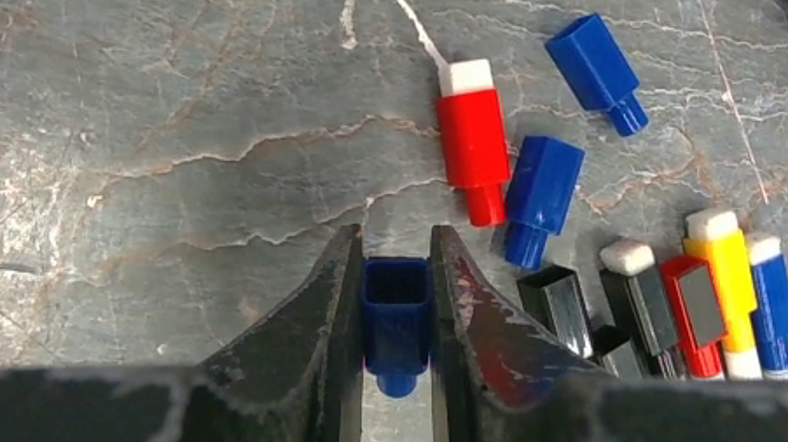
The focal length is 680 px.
[request] How far does the blue-capped pen at 773,320 sit from the gripper fingertips, in centimeters?
[reply] 12.2 centimeters
[request] How far does the blue cap at 586,55 sit from the gripper fingertips, in centimeters?
[reply] 7.0 centimeters
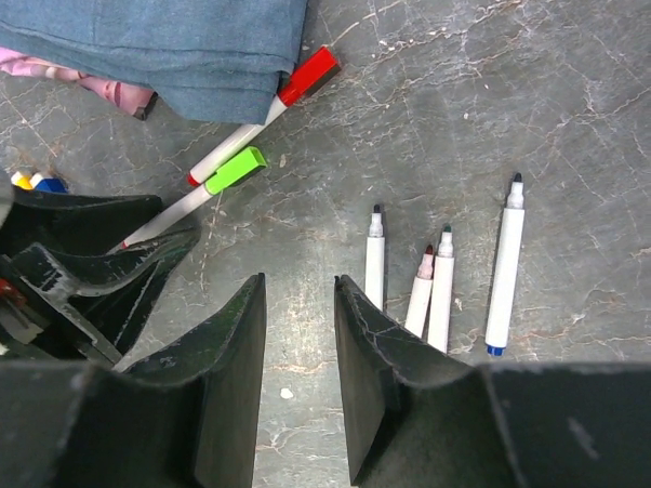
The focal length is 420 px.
[request] How far does the red cap at 320,66 sit from the gripper fingertips, in centimeters?
[reply] 11.8 centimeters
[request] How far does the green cap at 248,161 sit from the gripper fingertips, in centimeters?
[reply] 9.9 centimeters
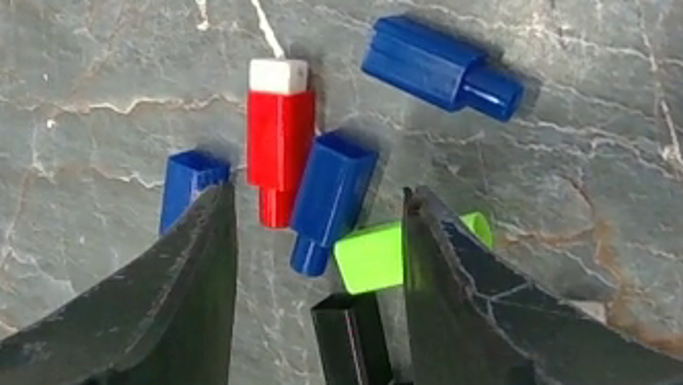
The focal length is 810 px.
[request] How far does the red pen at 280,99 sit from the gripper fingertips, in centimeters?
[reply] 4.3 centimeters
